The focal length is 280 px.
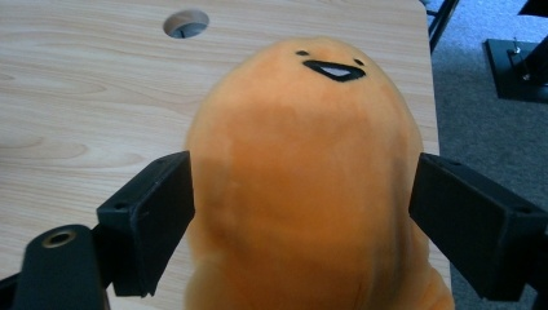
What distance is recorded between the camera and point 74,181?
212mm

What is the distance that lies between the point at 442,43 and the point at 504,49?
0.216 metres

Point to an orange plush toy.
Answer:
(304, 187)

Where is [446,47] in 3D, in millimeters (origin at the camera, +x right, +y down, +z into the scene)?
(686, -429, 1099)

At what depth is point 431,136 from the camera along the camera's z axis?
217mm

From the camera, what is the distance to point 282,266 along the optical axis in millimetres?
114

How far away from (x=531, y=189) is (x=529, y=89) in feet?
1.265

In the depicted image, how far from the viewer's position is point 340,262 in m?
0.110

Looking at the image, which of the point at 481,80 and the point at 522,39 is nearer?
the point at 481,80

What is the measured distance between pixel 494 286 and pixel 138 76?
28.7 centimetres

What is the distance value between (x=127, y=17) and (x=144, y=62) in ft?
0.269

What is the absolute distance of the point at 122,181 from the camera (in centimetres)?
21.0

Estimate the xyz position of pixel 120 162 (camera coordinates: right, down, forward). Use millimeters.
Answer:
(-119, 5, 218)

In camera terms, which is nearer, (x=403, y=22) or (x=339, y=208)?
(x=339, y=208)

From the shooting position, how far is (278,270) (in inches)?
4.52

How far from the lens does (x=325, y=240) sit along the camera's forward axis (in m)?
0.111

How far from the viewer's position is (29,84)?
0.868ft

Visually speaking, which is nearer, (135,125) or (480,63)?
(135,125)
